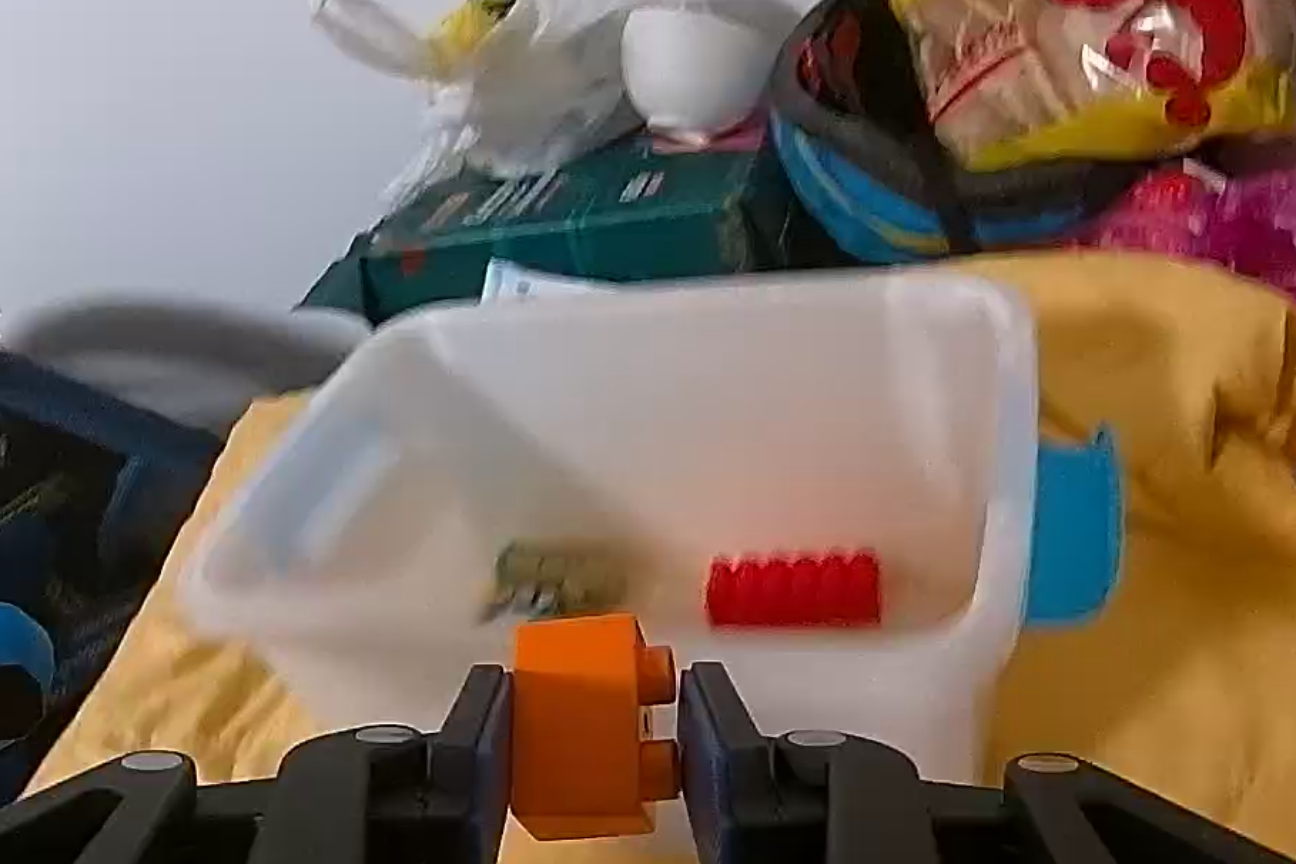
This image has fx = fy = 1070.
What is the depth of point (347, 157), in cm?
88.8
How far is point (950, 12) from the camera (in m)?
0.543
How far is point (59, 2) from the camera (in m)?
0.827
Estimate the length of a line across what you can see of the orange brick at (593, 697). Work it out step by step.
True span ~ 2.9 cm
Opposite edges: (593, 616), (593, 839)
Apparent span = 839 - 616 = 223 px
